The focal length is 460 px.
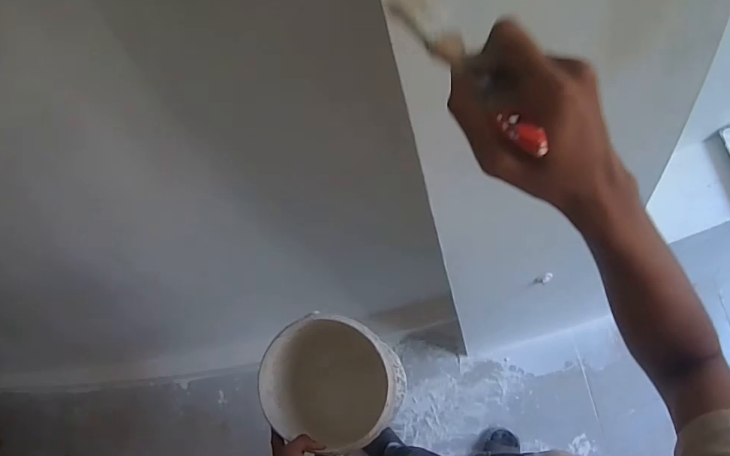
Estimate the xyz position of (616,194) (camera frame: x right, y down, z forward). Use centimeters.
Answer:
(14.9, -1.7, 24.5)

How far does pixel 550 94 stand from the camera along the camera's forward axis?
0.653 ft

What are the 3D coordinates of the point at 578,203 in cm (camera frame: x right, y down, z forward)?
(12.0, -1.2, 24.1)

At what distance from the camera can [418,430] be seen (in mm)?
1487

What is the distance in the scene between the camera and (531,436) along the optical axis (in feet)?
4.533

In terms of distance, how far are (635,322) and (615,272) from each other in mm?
62

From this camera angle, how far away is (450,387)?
1.524m

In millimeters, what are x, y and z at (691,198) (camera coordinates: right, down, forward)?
(874, -57, 1019)

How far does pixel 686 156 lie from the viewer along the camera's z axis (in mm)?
1089

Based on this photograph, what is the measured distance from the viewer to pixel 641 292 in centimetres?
27.8

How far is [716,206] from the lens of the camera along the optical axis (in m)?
0.977

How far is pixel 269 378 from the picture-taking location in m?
0.619

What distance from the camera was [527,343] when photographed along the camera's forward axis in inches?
60.22
